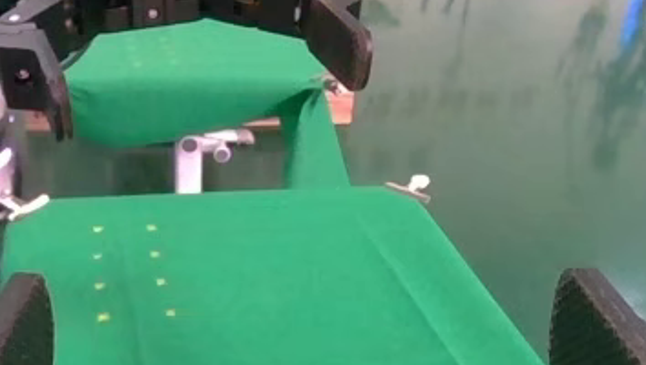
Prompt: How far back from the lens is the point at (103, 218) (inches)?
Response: 37.7 inches

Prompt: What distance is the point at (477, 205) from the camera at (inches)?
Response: 77.1 inches

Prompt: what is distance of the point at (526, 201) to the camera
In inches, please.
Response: 78.1 inches

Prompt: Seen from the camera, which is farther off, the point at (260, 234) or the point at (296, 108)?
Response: the point at (296, 108)

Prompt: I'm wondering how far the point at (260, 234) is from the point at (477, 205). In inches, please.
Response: 43.6 inches

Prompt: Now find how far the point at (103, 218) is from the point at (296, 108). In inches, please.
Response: 20.1 inches

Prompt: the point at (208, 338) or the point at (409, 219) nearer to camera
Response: the point at (208, 338)

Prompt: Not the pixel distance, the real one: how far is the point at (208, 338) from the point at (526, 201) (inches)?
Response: 53.3 inches

